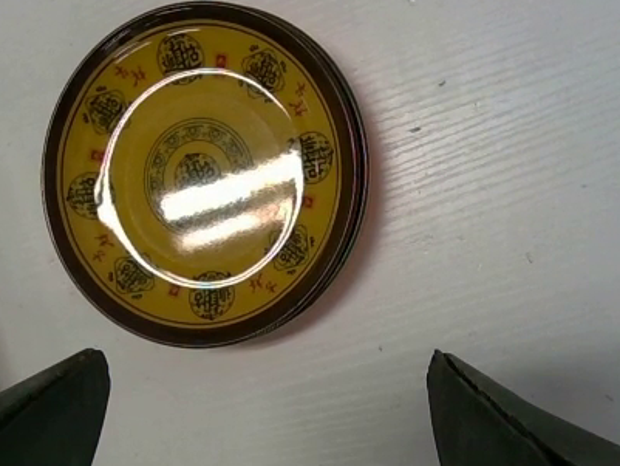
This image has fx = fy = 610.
gripper approach distance the yellow dotted plate near (204, 174) - 14.1 cm
